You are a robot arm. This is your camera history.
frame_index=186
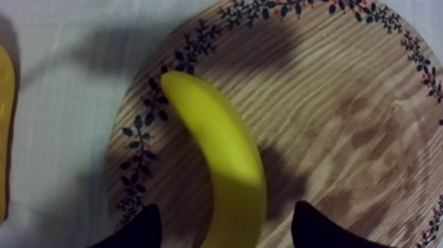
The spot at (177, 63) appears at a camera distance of 177 mm.
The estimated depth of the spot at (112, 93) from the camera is 188 mm.
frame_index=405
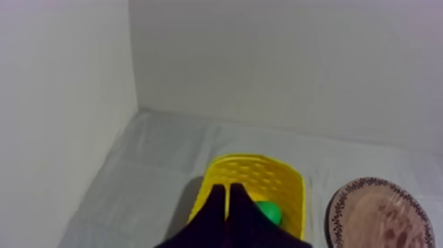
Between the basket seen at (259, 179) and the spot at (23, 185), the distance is 467 mm.
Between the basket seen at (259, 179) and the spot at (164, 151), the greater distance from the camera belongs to the spot at (164, 151).
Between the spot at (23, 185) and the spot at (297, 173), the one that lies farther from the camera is the spot at (297, 173).
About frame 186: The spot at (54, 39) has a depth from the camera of 178 mm.
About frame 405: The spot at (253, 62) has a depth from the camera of 651 mm.
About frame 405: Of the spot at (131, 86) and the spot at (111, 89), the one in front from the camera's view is the spot at (111, 89).
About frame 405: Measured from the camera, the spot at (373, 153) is 694 mm away.
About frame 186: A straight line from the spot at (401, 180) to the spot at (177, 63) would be 218 mm long.
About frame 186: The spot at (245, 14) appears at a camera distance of 177 mm.
